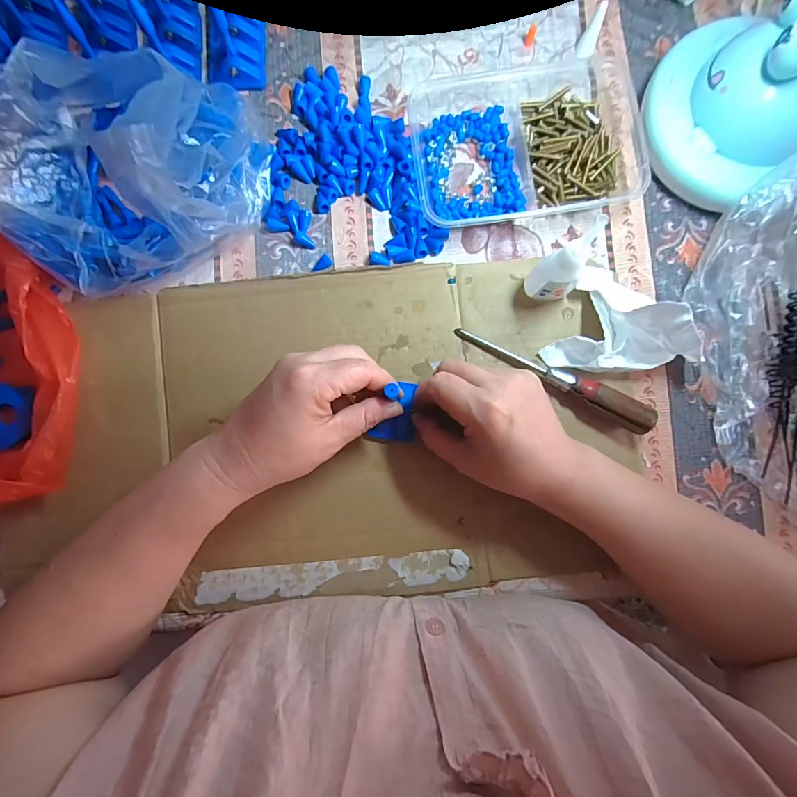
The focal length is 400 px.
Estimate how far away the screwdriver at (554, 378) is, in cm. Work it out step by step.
Edge pixels: (455, 329), (656, 425)
Actual size across the line of sight ≈ 16.6 cm
Apparent size = √((656 − 455)² + (425 − 329)²) = 223 px
Distance from the camera = focal length × actual size ÷ apparent size = 400 × 16.6 ÷ 223 = 29.8 cm
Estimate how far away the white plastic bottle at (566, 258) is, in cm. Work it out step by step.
Edge pixels: (528, 297), (608, 218)
Actual size across the line of sight ≈ 7.7 cm
Apparent size = √((608 − 528)² + (297 − 218)²) = 112 px
Distance from the camera = focal length × actual size ÷ apparent size = 400 × 7.7 ÷ 112 = 27.5 cm
